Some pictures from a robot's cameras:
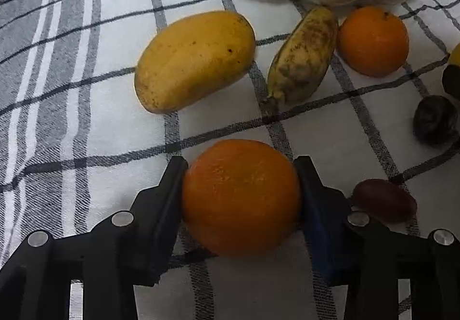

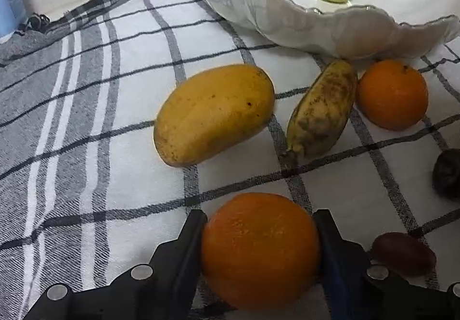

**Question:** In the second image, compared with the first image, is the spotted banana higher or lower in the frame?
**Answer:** lower

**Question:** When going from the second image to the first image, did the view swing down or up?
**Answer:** down

